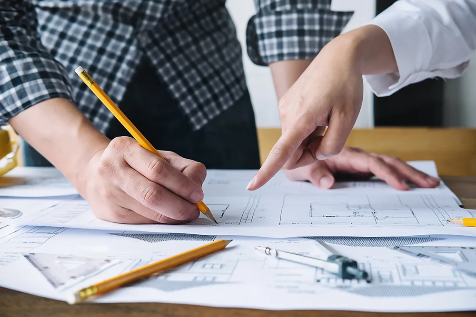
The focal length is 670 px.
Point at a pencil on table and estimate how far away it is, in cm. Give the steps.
Location: (146, 271)
Edge pixels: (67, 301), (230, 241)
Span in the image = √((230 − 67)² + (301 − 241)²) = 174 px
Real span ≈ 13.7 cm
Distance from the camera = focal length × real span / span in the image = 670 × 13.7 / 174 = 52.8 cm
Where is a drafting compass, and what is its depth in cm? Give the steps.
Location: (326, 264)
Edge pixels: (256, 246), (368, 274)
Span in the image = √((368 − 256)² + (274 − 246)²) = 115 px
Real span ≈ 9.2 cm
Distance from the camera = focal length × real span / span in the image = 670 × 9.2 / 115 = 53.6 cm
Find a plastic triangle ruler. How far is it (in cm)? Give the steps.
Location: (67, 267)
Edge pixels: (24, 257), (118, 263)
Span in the image = √((118 − 24)² + (263 − 257)²) = 94 px
Real span ≈ 7.8 cm
Distance from the camera = focal length × real span / span in the image = 670 × 7.8 / 94 = 55.6 cm
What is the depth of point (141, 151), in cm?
63.8
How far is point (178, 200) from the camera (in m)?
0.634
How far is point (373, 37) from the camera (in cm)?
69.4
